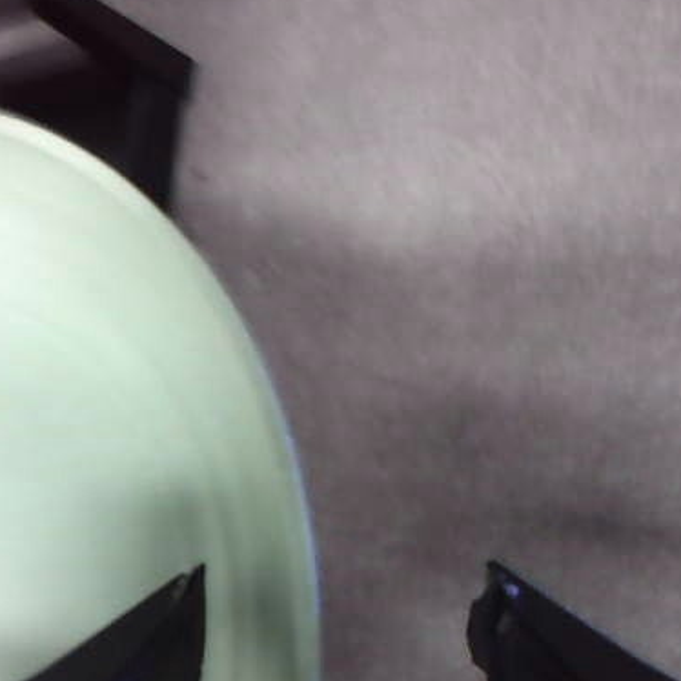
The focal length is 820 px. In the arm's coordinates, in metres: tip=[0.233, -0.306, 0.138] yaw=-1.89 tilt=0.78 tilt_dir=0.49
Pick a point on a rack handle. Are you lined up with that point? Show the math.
Rack handle: at (119, 88)
Where the gripper would land, going straight down: (608, 571)
Gap right in the picture: about -0.173 m
Gap up in the picture: about 0.189 m
Picture right, in the arm's axes = (cos(yaw), sin(yaw)) = (cos(-1.89), sin(-1.89)) = (-0.314, -0.949)
Picture up, in the arm's axes = (-sin(yaw), cos(yaw)) = (0.949, -0.314)
Move = gap right * picture right + gap up * picture up = -0.173 * (-0.314, -0.949) + 0.189 * (0.949, -0.314) = (0.234, 0.105) m
Goal = tip + move = (0.233, -0.306) + (0.234, 0.105) = (0.467, -0.201) m
Distance to move = sqrt(0.234^2 + 0.105^2) = 0.256 m
Lined up (within 0.02 m)? 0.256 >= 0.02, so no
